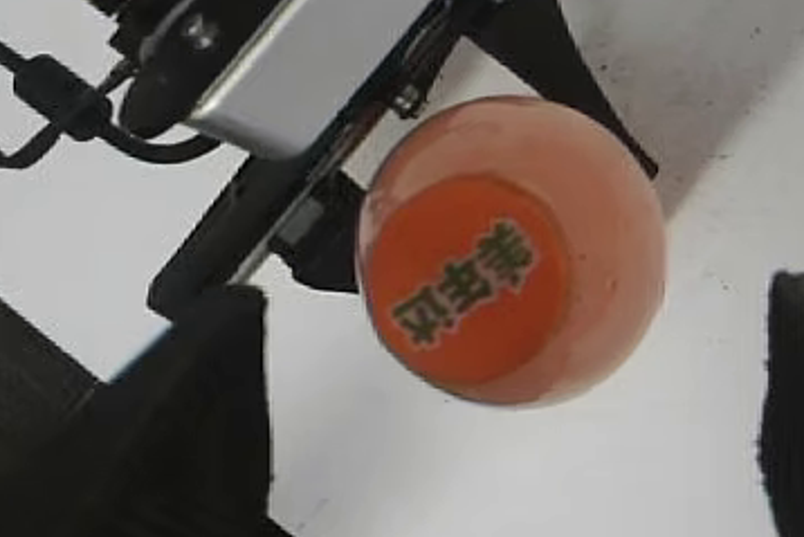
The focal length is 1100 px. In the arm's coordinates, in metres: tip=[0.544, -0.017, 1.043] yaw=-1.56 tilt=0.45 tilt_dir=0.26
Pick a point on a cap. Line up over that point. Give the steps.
Cap: at (474, 270)
Spot straight below the gripper: (542, 318)
Error right in the image ≈ -0.009 m
Error up in the image ≈ 0.006 m
Image right, in the arm's axes = (cos(yaw), sin(yaw)) = (cos(-1.56), sin(-1.56)) = (0.011, -1.000)
Image up, in the arm's axes = (-sin(yaw), cos(yaw)) = (1.000, 0.011)
Move = error right * image right + error up * image up = -0.009 * (0.011, -1.000) + 0.006 * (1.000, 0.011) = (0.006, 0.009) m
New position = tip + move = (0.544, -0.017) + (0.006, 0.009) = (0.550, -0.008) m
Distance to move = sqrt(0.006^2 + 0.009^2) = 0.011 m
Lined up to begin with (within 0.02 m)? 0.011 < 0.02, so yes
